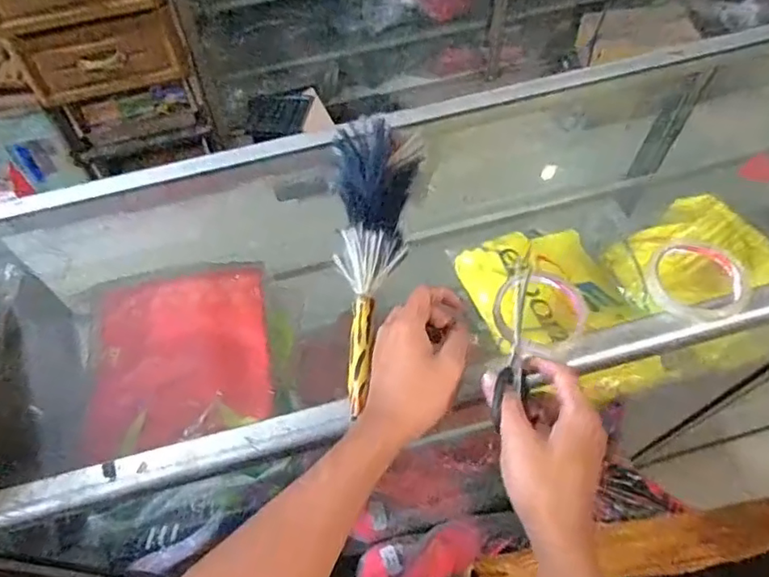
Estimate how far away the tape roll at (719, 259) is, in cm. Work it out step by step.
Edge pixels: (643, 280), (749, 280)
Real span ≈ 10.4 cm
Apparent span = 749 − 643 = 106 px
Focal length ≈ 570 px
Distance from the camera = focal length × real span / apparent span = 570 × 10.4 / 106 = 55.9 cm
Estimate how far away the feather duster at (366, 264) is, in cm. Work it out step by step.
Edge pixels: (360, 119), (358, 415)
Real span ≈ 29.5 cm
Apparent span = √((360 − 358)² + (415 − 119)²) = 296 px
Distance from the camera = focal length × real span / apparent span = 570 × 29.5 / 296 = 56.8 cm
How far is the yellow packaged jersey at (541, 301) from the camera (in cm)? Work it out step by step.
Edge pixels: (453, 259), (640, 313)
Real span ≈ 27.0 cm
Apparent span = √((640 − 453)² + (313 − 259)²) = 195 px
Distance from the camera = focal length × real span / apparent span = 570 × 27.0 / 195 = 78.9 cm
